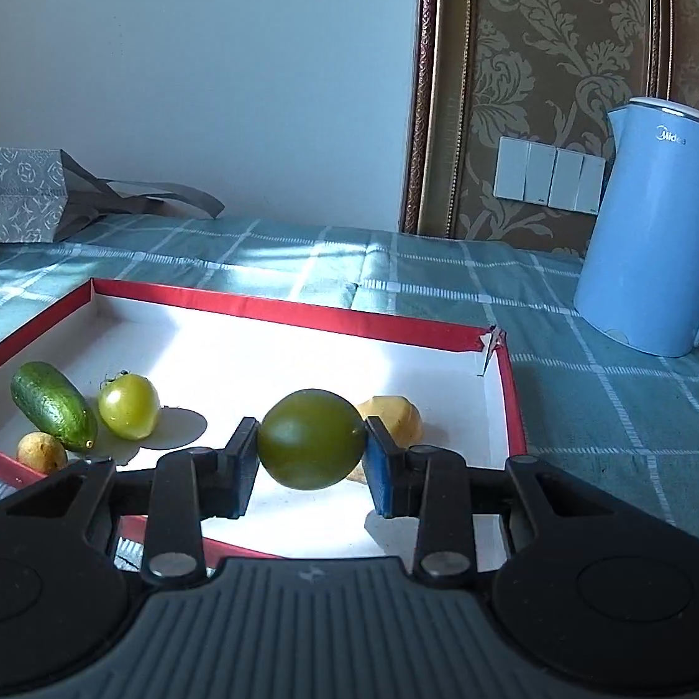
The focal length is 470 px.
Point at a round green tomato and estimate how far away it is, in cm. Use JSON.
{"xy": [312, 437], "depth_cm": 12.3}
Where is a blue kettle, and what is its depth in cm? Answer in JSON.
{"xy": [650, 286], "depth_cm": 34.4}
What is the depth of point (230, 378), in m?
0.295
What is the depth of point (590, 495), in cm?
6.8
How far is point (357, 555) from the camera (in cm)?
18.6
